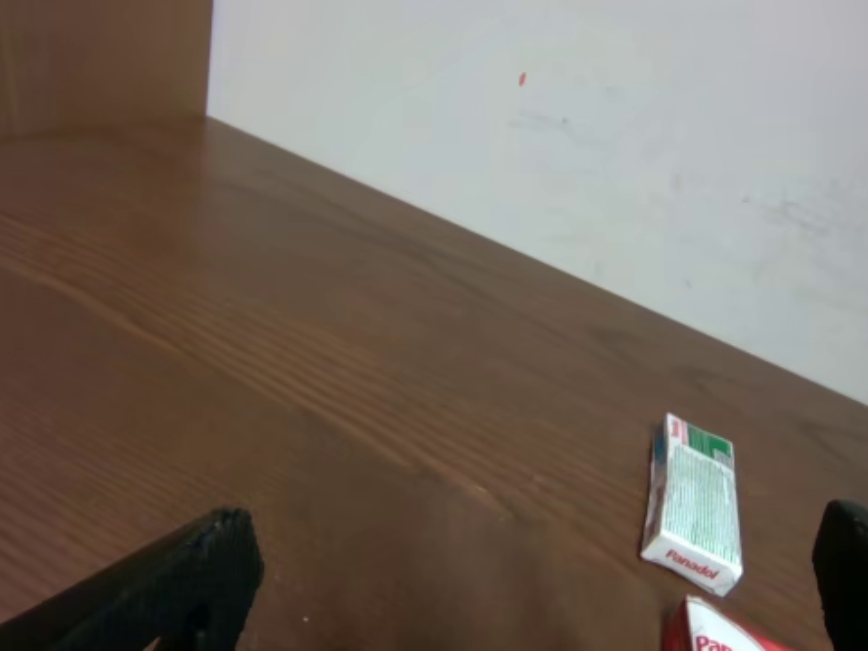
Q1. Lateral offset, tool tip to the green-and-white box at <693, 518>? (Unit: millimetres) Digits only. Count right as positive.
A1. +95

Q2. How far forward until the jaws are level with the green-and-white box at <693, 518>? (Unit: millimetres) Digits only.
A2. 176

